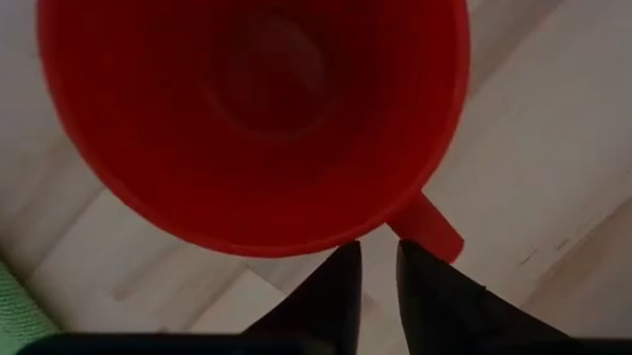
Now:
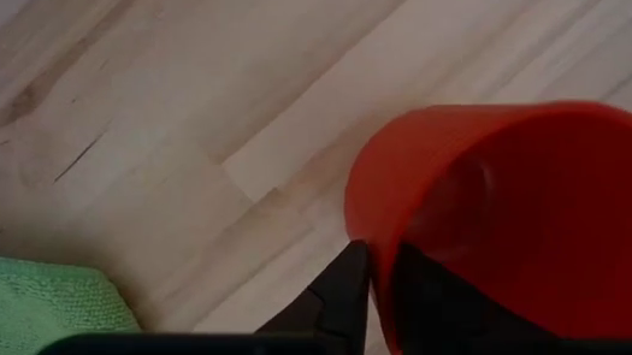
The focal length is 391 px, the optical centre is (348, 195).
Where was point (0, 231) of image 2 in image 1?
out of view
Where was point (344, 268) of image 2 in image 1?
on the gripper
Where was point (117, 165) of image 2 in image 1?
out of view
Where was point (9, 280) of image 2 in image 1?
out of view
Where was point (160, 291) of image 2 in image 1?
out of view
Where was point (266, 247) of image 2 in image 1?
hidden
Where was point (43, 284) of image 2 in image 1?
out of view
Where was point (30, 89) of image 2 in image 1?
out of view
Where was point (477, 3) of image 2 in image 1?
out of view
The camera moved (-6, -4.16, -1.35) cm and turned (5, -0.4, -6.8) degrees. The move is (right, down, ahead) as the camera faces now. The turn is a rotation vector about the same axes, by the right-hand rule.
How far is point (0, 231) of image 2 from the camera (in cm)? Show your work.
Same point in image 1: out of view, so can't triangulate
Estimated depth ≈ 15.7 cm
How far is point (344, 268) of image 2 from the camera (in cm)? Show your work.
Same point in image 1: it moves with the camera, so can't triangulate
Estimated depth ≈ 8.4 cm
